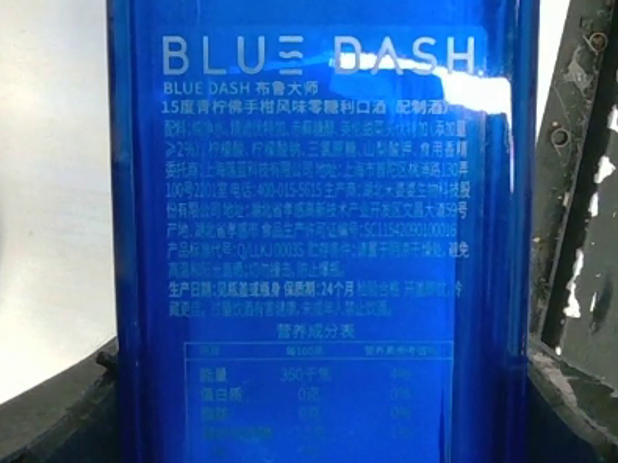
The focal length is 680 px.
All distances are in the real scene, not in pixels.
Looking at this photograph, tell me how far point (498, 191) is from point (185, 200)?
0.044m

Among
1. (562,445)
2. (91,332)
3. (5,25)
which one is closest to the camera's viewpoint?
(562,445)

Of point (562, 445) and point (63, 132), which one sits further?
point (63, 132)

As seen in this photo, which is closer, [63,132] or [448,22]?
[448,22]

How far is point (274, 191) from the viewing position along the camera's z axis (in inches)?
3.67

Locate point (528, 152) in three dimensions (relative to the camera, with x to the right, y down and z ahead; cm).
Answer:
(3.1, -1.1, 9.6)

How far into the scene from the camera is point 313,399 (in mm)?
95

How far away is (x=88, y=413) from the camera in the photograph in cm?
9.1

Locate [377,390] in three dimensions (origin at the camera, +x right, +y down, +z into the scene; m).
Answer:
(0.010, 0.023, 0.096)

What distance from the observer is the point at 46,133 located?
23.1 centimetres

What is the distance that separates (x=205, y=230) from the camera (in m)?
0.094

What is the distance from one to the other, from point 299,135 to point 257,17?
17mm

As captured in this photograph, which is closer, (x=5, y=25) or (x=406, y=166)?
(x=406, y=166)

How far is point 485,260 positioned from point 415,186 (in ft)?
0.048

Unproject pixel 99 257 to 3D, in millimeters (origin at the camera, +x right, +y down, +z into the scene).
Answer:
(-73, 9, 239)

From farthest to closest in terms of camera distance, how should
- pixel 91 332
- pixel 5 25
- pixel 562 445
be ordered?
pixel 91 332, pixel 5 25, pixel 562 445

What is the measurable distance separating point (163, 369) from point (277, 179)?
3.1 centimetres

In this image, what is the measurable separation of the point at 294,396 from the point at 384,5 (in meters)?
0.055

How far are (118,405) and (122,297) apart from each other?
1.6cm

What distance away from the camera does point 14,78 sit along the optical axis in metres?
0.227

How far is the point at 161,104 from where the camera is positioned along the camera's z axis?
0.092 meters

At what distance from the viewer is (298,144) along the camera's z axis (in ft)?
0.304

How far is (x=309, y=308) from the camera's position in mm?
95
